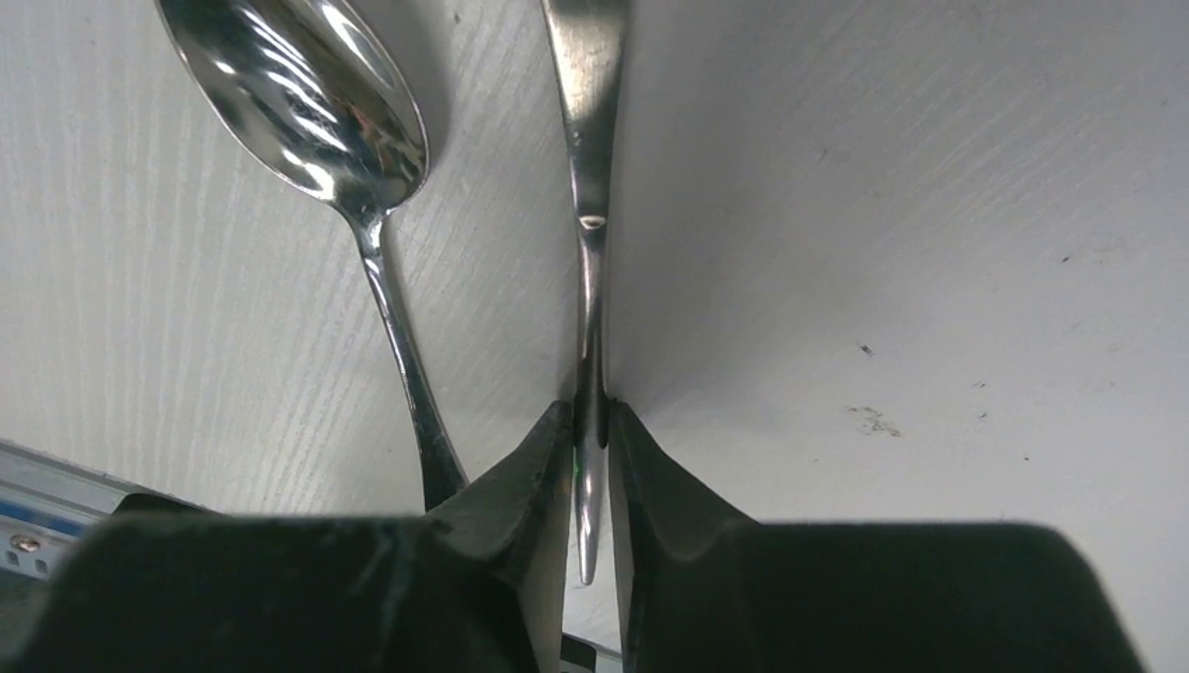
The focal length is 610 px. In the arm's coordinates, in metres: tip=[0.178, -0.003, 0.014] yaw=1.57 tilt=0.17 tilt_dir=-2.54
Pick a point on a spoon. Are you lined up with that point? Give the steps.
Spoon: pixel (295, 73)
Where the gripper would land: (590, 414)
Offset right in the picture ≈ -0.041 m
Offset up in the picture ≈ 0.084 m
Picture right, in the arm's axes = (cos(yaw), sin(yaw)) = (cos(1.57), sin(1.57)) = (0.001, 1.000)
Picture up, in the arm's axes = (-sin(yaw), cos(yaw)) = (-1.000, 0.001)
Move = offset right · picture right + offset up · picture up = -0.041 · (0.001, 1.000) + 0.084 · (-1.000, 0.001) = (-0.084, -0.041) m
Target = tip + move = (0.178, -0.003) + (-0.084, -0.041) = (0.094, -0.044) m
Length of the move = √((-0.084)² + (-0.041)²) = 0.093 m
Lined up (within 0.02 m)? 0.093 ≥ 0.02, so no
